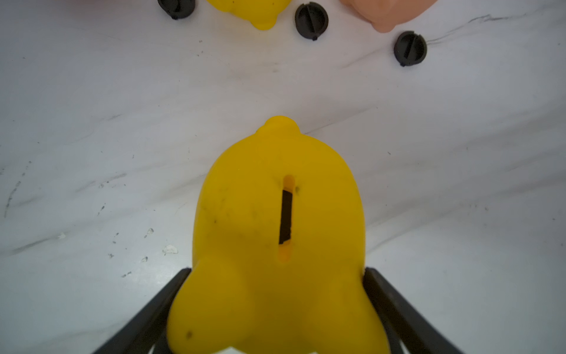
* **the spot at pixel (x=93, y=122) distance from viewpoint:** 186 millimeters
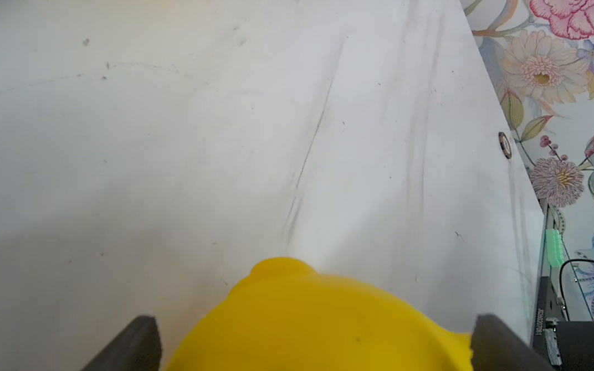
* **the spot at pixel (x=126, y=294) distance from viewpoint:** 137 millimeters
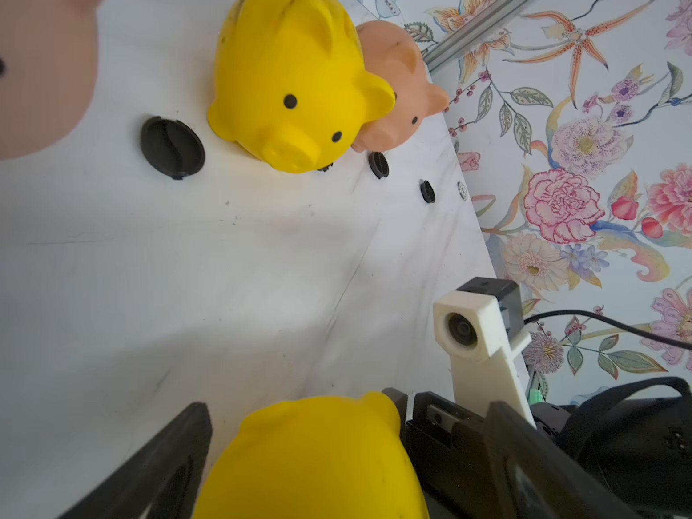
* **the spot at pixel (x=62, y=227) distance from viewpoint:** 137 millimeters
